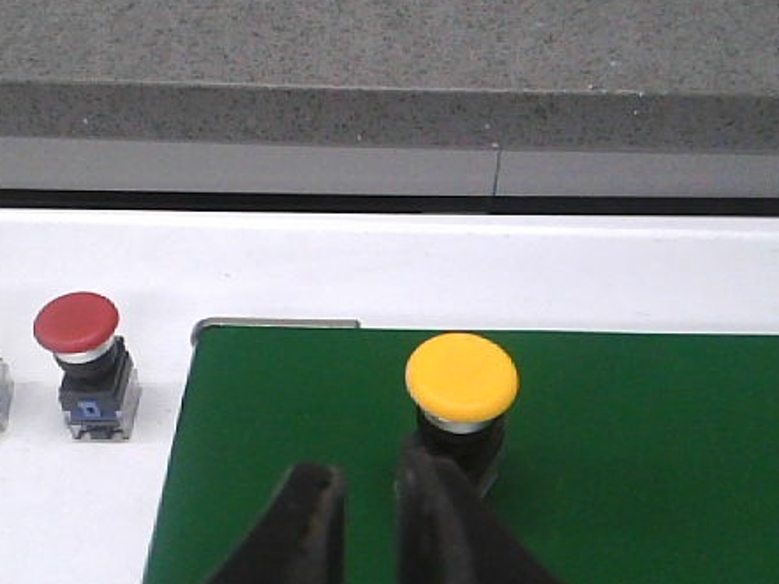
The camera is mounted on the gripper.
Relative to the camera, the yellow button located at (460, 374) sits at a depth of 30.4 cm.
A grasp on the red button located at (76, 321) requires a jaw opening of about 3.7 cm.
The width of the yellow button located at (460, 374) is 3.9 cm.
